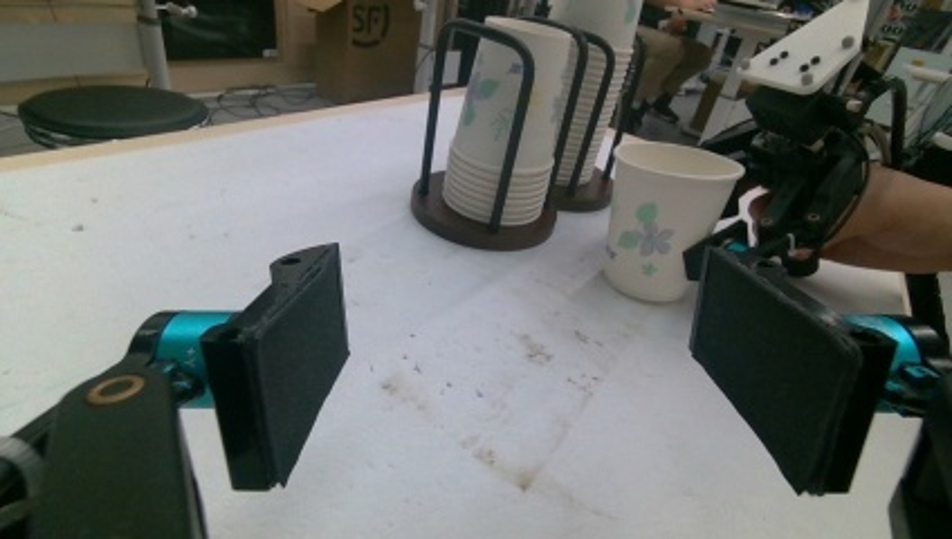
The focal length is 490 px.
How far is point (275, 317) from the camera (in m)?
0.074
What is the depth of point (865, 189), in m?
0.280
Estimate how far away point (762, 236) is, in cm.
26.8
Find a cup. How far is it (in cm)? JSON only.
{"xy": [676, 180], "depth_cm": 26.2}
